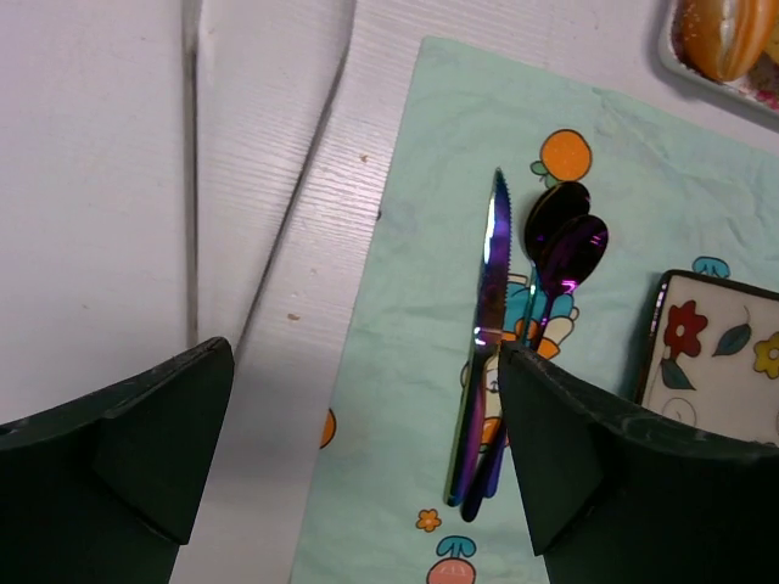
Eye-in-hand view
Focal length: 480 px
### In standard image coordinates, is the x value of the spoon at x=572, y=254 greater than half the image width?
yes

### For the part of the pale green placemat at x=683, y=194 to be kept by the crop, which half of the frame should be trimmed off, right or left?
left

